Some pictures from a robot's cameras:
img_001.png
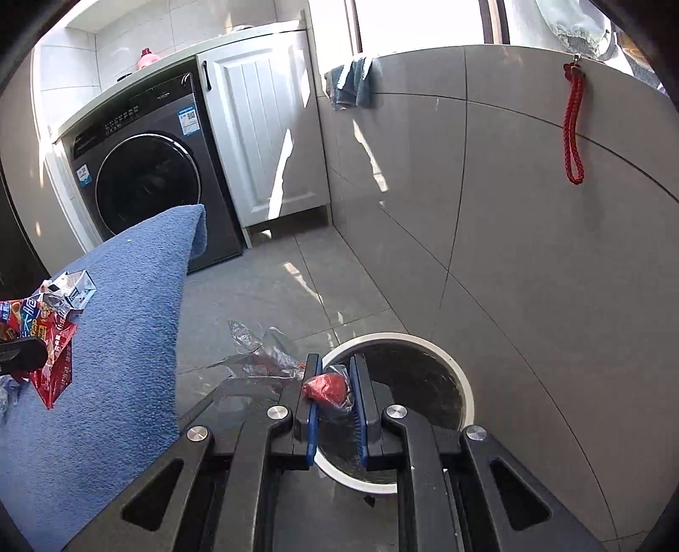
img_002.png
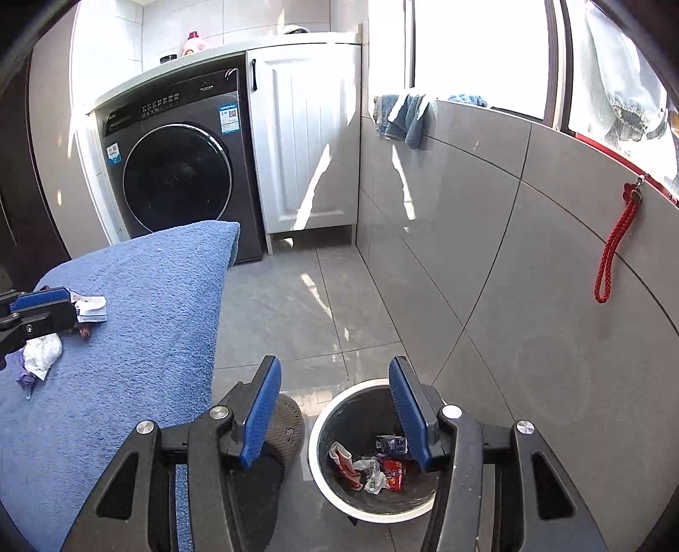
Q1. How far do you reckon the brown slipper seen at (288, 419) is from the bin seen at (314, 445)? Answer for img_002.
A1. I'd say 24.6 centimeters.

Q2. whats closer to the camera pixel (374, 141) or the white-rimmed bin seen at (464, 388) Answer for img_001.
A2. Closer: the white-rimmed bin seen at (464, 388)

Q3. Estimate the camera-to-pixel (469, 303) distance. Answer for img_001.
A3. It's roughly 40.8 centimeters from the lens.

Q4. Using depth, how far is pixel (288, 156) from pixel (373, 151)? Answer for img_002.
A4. It's about 32.0 centimeters.

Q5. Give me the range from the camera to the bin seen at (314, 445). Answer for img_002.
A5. It's about 34.4 centimeters away.

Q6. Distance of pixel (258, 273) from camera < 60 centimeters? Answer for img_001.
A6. no

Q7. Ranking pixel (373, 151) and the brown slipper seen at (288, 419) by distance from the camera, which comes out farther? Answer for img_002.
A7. Pixel (373, 151).

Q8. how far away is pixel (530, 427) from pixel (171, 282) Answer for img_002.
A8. approx 38.4 centimeters

